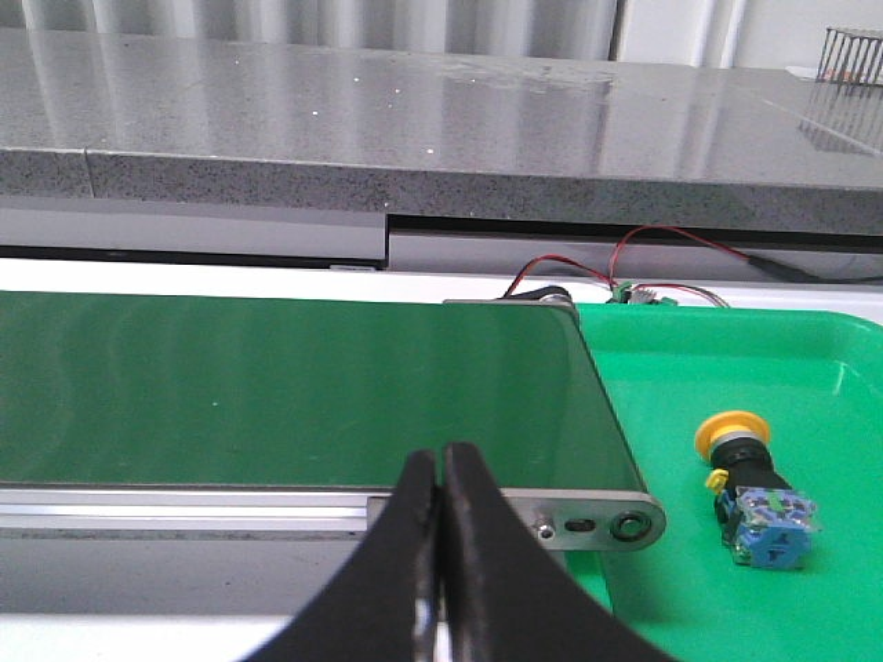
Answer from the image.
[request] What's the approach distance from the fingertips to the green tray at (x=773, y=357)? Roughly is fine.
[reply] 33 cm
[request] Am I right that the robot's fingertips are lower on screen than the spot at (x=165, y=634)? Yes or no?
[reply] no
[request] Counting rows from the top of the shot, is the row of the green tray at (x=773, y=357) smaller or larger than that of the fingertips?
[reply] smaller
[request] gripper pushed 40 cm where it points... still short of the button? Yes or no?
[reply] no
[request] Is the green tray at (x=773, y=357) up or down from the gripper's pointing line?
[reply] down
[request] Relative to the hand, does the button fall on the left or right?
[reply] right
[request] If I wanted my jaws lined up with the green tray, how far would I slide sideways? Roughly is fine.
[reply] right by 23 cm
